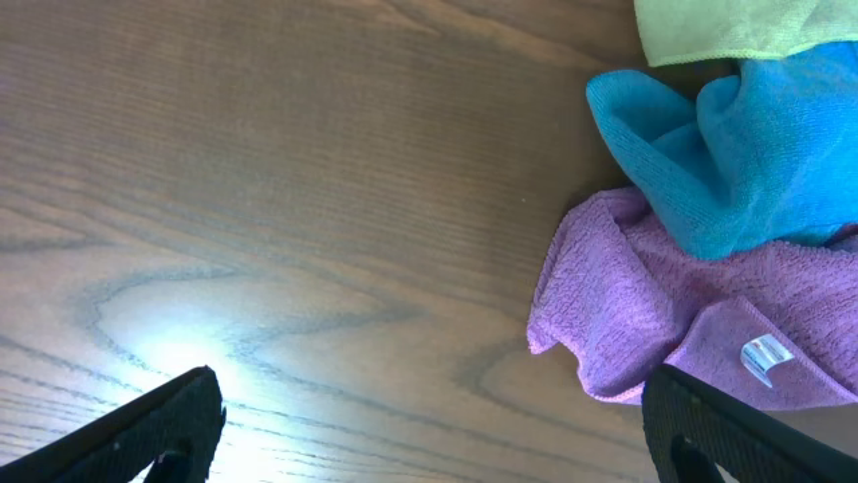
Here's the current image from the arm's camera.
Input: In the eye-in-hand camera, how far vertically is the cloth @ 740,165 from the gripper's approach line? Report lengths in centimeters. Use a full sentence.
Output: From the hand camera's perspective, the cloth @ 740,165 is offset from the gripper centerline by 1.1 centimeters up.
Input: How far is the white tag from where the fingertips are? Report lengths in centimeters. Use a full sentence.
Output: Measured from the fingertips, the white tag is 28.7 centimeters away.
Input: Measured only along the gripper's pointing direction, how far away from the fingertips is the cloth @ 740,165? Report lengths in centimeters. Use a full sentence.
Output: Depth-wise, along the approach, the cloth @ 740,165 lies in front of the fingers by 15.7 centimeters.
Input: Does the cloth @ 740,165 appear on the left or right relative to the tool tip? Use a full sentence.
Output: Measured against the claw, the cloth @ 740,165 lies right.
